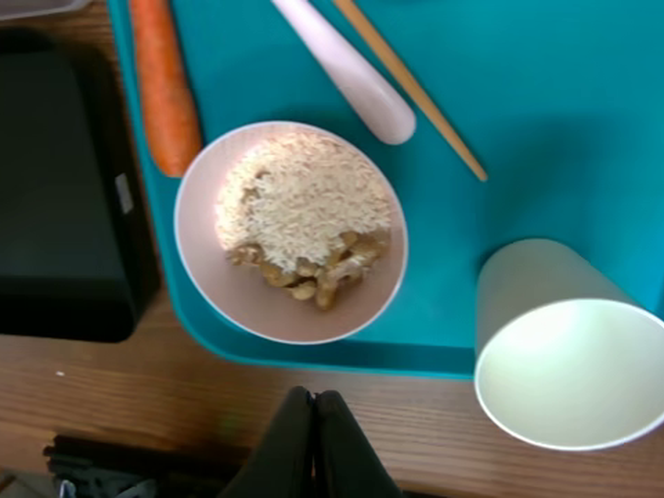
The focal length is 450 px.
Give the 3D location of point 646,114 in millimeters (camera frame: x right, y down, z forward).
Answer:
(148, -63, 215)

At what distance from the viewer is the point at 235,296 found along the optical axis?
0.841 feet

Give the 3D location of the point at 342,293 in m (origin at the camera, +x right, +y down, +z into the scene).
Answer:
(0.006, 0.026, 0.262)

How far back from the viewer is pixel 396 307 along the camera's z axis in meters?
0.282

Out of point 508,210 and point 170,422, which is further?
point 170,422

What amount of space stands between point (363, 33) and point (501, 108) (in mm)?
77

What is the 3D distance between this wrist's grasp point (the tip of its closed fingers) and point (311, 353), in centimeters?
20.6

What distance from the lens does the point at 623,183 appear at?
0.229 m

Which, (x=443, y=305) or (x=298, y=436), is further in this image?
(x=443, y=305)

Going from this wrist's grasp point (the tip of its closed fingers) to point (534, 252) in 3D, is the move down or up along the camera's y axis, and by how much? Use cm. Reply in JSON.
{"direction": "up", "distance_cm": 3.2}

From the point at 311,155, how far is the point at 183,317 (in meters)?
0.141

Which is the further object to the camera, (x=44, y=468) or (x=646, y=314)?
(x=44, y=468)

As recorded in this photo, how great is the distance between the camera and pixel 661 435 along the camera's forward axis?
289 mm

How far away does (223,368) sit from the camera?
0.334 metres

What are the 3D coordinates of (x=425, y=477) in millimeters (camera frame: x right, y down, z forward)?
(71, 174, 342)

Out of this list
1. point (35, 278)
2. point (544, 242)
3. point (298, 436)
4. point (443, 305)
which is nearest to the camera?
point (298, 436)

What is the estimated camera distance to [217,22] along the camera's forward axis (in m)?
0.231

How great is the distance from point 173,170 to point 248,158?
4.2 centimetres

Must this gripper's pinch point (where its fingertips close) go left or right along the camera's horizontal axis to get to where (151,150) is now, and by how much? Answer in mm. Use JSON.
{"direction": "left", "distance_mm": 94}

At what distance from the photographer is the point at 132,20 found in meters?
0.225

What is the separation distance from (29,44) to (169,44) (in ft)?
0.326

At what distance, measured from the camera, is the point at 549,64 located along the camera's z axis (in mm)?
213

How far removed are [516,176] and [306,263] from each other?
0.392 feet

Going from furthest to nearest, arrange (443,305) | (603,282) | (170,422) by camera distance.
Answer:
(170,422) → (443,305) → (603,282)

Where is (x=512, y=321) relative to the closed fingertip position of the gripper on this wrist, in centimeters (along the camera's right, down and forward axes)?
(7.4, -0.6, 8.1)

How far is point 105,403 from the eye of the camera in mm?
374

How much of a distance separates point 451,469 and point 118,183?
303 millimetres
